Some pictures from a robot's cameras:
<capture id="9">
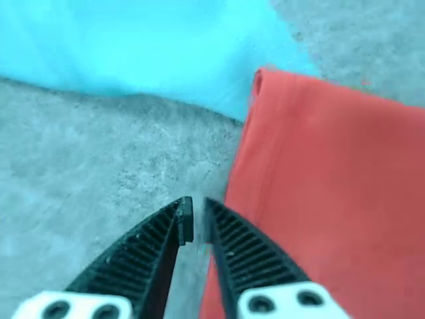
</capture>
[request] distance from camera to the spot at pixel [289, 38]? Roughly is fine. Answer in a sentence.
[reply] Measured from the camera, the spot at pixel [289, 38] is 14 cm away.
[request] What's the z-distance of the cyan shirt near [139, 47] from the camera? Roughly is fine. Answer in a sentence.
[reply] Looking through the camera, the cyan shirt near [139, 47] is about 12 cm away.
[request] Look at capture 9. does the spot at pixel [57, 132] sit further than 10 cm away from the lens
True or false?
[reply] true
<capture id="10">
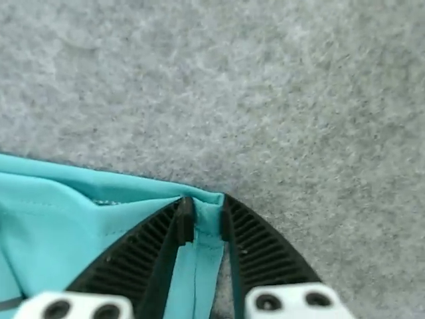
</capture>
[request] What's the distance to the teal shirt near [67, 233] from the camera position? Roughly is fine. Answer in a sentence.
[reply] Seen from the camera, the teal shirt near [67, 233] lies at a depth of 11 cm.
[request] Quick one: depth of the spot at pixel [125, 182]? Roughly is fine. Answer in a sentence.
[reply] The photo places the spot at pixel [125, 182] at a depth of 11 cm.
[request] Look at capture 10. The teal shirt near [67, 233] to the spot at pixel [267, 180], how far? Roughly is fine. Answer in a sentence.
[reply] The direct distance between the teal shirt near [67, 233] and the spot at pixel [267, 180] works out to 8 cm.
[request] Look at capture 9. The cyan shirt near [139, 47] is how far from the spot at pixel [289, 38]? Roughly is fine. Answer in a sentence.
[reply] The distance separating the spot at pixel [289, 38] and the cyan shirt near [139, 47] is roughly 7 cm.
